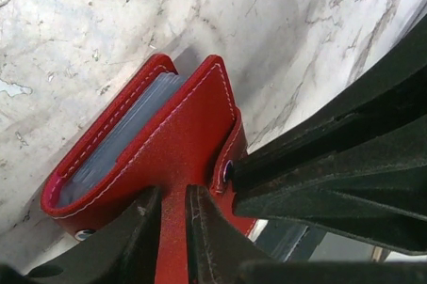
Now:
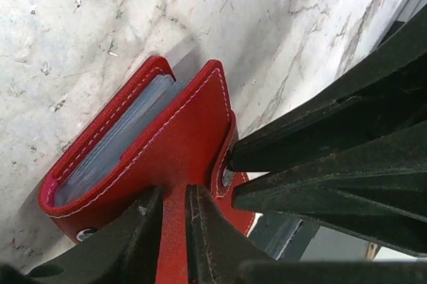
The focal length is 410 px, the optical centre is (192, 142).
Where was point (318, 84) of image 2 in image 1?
[329, 92]
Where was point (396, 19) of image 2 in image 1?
[402, 36]
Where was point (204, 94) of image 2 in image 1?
moved
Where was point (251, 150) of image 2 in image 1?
moved
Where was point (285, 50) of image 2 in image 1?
[300, 57]
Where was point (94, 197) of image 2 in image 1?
moved
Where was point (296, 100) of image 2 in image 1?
[309, 105]
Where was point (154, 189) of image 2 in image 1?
on the gripper
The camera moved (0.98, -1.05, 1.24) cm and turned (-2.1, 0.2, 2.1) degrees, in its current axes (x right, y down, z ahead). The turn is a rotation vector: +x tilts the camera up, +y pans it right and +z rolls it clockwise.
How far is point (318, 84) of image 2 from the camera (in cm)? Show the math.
Match in image 1: (329, 92)
Lens distortion: small
Without the rotation = (329, 92) rotated by (2.1, -0.2, -2.1) degrees = (326, 72)
Disparity in y = 72 - 84 = -12 px
Pixels from centre = 72 - 142 = -70 px
Depth = (focal length × move down - pixels from centre × move ahead) / disparity = (410 × (-1.05) - (-70) × 1.24) / (-12) = (-430.5 - (-86.8)) / (-12) = -343.7 / (-12) = 28.6 cm
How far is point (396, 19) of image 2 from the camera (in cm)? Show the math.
Match in image 1: (402, 36)
Lens distortion: small
Without the rotation = (402, 36) rotated by (2.1, -0.2, -2.1) degrees = (398, 12)
Disparity in y = 12 - 19 = -7 px, too small to triangulate
Estimated depth ≈ 41.2 cm
